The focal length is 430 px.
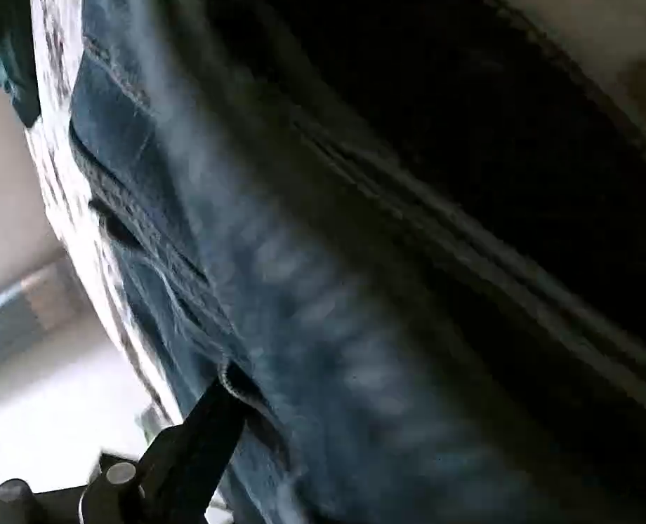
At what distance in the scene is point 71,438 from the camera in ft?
6.47

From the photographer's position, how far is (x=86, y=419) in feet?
6.78

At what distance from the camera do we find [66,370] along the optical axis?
2209 millimetres

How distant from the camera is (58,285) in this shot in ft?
6.71

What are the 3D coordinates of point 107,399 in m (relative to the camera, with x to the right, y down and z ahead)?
(-1.270, 0.771, 2.178)

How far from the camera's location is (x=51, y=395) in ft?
6.84

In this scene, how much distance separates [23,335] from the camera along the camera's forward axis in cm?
199.8

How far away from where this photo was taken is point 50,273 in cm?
210.5

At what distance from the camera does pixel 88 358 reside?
2.30m

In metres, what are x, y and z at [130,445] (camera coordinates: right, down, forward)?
(-1.092, 0.982, 2.052)

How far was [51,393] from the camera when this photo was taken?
2093 millimetres
